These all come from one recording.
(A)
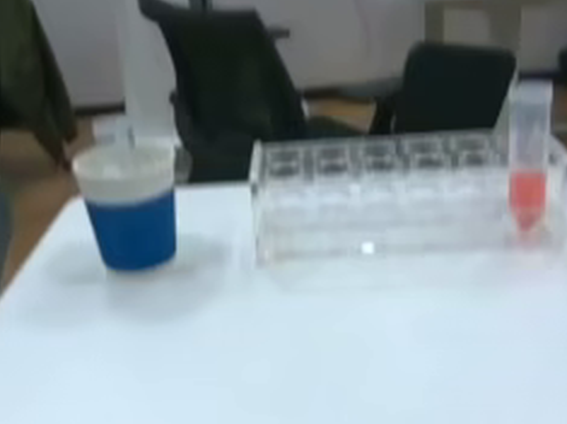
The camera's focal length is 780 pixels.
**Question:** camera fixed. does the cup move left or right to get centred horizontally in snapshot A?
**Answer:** right

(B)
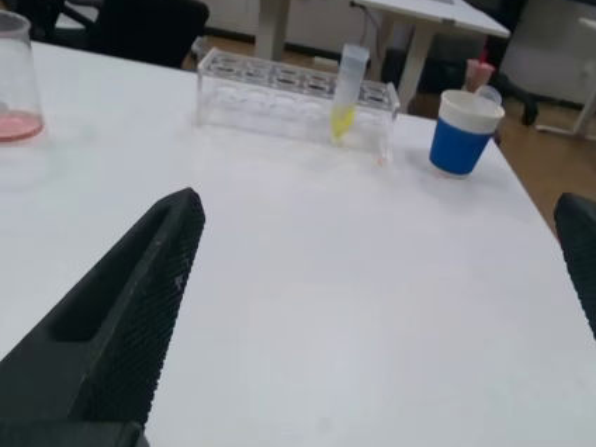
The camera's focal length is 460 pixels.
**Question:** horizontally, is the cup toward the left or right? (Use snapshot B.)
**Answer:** right

